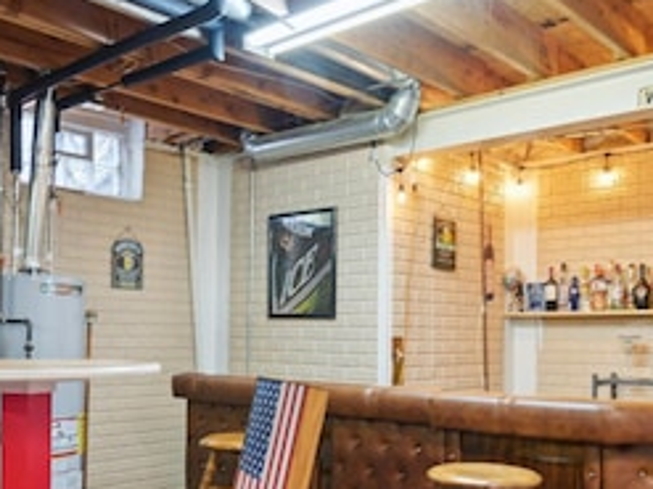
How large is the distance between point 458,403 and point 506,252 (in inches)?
125

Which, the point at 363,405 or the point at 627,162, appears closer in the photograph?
the point at 363,405

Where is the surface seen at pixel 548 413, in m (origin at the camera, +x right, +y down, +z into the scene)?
(0.80, 0.62, 2.83)

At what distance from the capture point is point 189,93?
15.8ft

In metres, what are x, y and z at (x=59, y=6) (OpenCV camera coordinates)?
(-1.22, -1.07, 3.62)

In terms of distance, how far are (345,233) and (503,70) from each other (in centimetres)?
138

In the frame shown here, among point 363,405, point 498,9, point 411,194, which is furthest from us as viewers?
point 411,194

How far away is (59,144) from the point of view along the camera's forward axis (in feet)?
14.9

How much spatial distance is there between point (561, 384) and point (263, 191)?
259 cm

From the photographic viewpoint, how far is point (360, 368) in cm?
493

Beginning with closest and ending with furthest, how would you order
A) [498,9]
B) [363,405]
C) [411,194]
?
[363,405] < [498,9] < [411,194]

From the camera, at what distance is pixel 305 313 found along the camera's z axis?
5.27 m

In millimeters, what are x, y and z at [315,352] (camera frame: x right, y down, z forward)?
(-78, 743, 5213)

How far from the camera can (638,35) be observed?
4.23m

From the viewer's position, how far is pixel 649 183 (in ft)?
18.3

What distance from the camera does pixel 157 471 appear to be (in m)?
5.25

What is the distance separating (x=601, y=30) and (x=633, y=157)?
207 cm

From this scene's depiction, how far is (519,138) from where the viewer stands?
4.50 metres

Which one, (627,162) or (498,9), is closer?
(498,9)

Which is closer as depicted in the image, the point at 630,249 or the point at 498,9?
the point at 498,9

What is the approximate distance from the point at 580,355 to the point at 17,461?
4.66m

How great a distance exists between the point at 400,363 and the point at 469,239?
47.9 inches

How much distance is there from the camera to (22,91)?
4.36m
